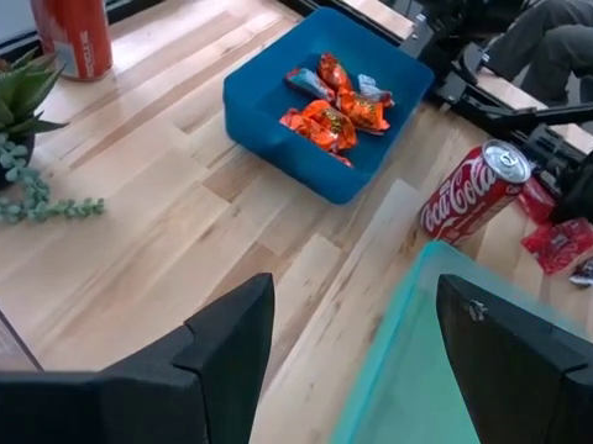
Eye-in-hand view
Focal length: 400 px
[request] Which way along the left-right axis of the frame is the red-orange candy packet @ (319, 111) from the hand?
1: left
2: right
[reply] 1
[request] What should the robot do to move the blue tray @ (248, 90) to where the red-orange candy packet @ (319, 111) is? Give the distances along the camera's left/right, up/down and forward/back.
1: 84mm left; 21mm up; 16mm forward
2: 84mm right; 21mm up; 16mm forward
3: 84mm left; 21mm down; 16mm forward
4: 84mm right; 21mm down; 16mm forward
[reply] 4
